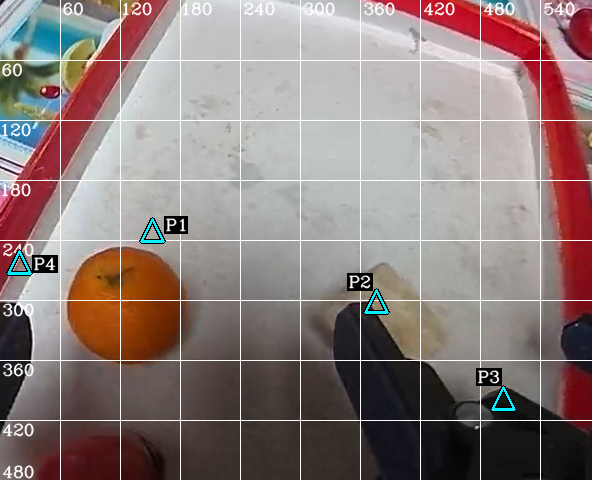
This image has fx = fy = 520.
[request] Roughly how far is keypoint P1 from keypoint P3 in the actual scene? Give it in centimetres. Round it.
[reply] 13cm
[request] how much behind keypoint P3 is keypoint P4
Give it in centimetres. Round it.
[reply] 6cm
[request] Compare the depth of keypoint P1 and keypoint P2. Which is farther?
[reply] keypoint P1
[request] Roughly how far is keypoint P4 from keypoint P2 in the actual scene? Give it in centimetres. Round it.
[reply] 11cm
